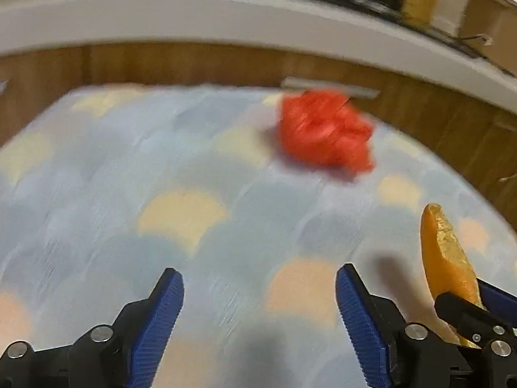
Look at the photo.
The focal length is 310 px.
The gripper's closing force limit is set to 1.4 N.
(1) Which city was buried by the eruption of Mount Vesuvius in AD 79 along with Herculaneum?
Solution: Pompeii was buried by the eruption along with Herculaneum.
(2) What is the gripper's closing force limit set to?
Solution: The gripper's closing force limit is set to 1.4 N.
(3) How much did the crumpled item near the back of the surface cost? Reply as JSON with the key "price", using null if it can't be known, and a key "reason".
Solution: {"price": null, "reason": "The photo does not show what the item cost."}
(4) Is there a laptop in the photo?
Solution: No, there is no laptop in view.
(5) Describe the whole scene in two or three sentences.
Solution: A surface covered in a pale scallop pattern of blue, grey, yellow and peach holds a crumpled red item near the back. In the foreground are dark gripper fingers with blue pads, and an elongated orange object is at the gripper on the right. Brown wood-look panels and a pale curved edge are visible behind the surface.
(6) How about the crumpled red plastic bag at (326, 133), does it exceed 20 cm across? Return a boolean.
Solution: false
